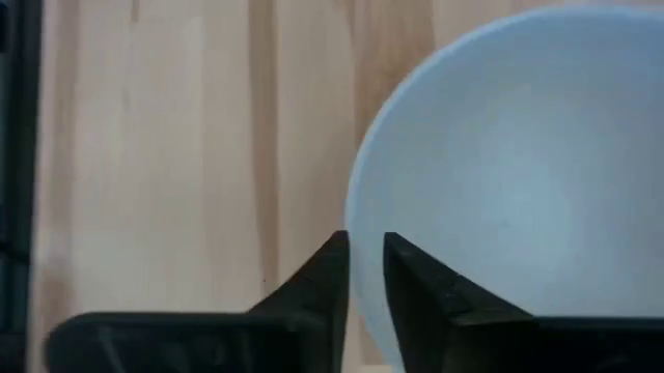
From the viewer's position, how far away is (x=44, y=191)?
184 mm

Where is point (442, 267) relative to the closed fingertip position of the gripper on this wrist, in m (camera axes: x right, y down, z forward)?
(0.014, 0.000, -0.033)

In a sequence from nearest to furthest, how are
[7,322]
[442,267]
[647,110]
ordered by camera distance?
[442,267], [647,110], [7,322]

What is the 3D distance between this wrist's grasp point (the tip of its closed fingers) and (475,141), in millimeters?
73

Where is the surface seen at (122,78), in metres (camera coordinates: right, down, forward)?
(-0.121, -0.063, 0.190)

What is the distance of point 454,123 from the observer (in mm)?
136

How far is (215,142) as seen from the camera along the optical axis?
0.185m

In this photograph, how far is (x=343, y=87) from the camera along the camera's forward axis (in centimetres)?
18.8

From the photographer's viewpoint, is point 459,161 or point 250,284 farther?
point 250,284

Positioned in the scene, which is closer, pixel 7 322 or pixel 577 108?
pixel 577 108

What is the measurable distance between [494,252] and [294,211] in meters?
0.101

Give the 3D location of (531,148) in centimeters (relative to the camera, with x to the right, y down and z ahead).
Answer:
(8.8, -1.7, 14.7)

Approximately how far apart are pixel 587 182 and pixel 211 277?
0.187 m

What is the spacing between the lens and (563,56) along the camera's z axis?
0.118 m

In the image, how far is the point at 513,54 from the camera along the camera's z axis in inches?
4.59

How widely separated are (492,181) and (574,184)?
0.035 metres

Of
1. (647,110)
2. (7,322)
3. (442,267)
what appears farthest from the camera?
(7,322)

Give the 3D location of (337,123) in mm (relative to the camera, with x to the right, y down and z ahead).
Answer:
(2, -36, 186)

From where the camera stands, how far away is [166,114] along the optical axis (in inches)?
7.39

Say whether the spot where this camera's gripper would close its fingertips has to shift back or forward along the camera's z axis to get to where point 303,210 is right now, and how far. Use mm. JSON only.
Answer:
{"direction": "forward", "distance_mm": 72}

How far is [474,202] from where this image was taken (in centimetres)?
15.2

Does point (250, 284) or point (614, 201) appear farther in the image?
point (250, 284)

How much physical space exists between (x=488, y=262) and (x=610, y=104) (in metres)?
0.080

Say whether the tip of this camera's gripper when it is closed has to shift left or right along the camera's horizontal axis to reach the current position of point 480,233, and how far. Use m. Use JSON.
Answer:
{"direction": "right", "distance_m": 0.057}

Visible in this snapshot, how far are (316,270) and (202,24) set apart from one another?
0.179 m

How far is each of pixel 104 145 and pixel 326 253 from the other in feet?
0.548

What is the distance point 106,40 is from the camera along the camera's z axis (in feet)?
0.633
